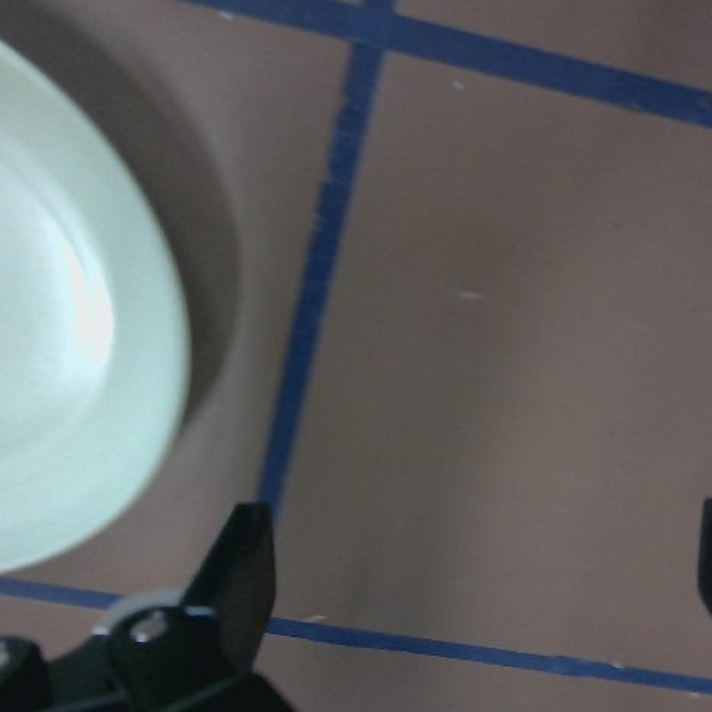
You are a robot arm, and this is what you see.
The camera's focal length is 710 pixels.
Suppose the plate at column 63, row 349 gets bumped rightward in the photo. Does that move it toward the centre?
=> yes
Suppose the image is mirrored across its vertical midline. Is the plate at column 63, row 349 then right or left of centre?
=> right
